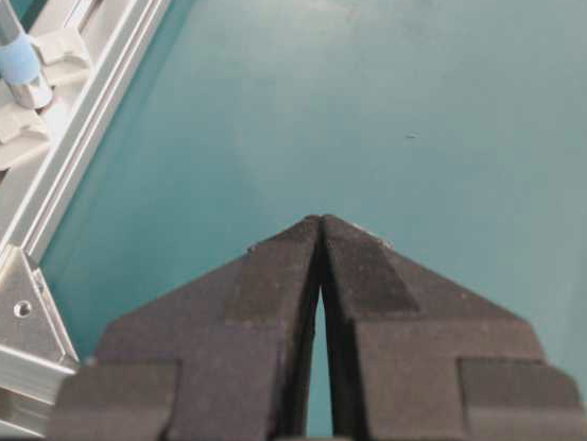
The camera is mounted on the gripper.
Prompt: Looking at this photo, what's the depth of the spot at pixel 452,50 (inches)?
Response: 10.9 inches

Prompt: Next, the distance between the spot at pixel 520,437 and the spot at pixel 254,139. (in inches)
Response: 7.9 inches

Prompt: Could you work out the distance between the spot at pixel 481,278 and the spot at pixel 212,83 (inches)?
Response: 4.9 inches

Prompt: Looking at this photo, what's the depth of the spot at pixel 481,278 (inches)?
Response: 9.4 inches

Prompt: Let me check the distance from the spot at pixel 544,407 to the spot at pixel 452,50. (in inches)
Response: 9.1 inches

